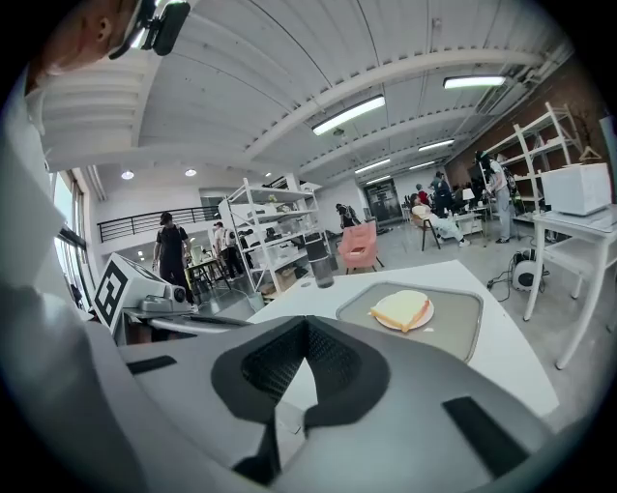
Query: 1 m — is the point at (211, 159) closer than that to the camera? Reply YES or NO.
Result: NO.
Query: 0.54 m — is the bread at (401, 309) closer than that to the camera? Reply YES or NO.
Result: YES.
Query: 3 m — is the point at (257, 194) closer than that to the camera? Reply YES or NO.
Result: YES.
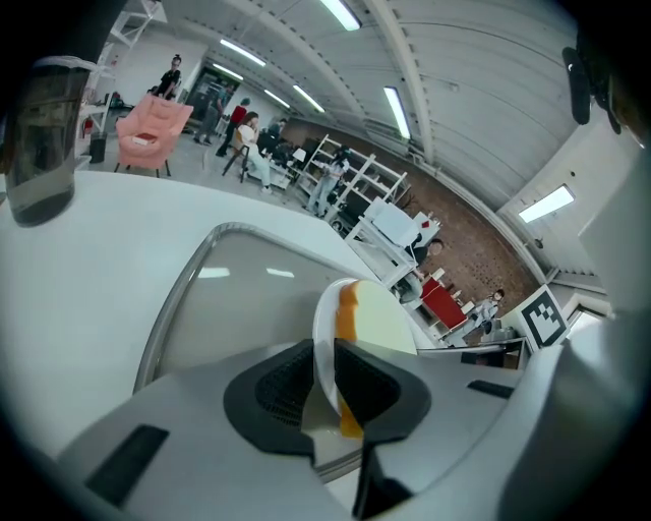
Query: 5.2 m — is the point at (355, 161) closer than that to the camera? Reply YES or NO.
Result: YES.
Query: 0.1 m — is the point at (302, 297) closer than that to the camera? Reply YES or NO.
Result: NO.
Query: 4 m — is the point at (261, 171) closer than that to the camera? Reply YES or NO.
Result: YES.
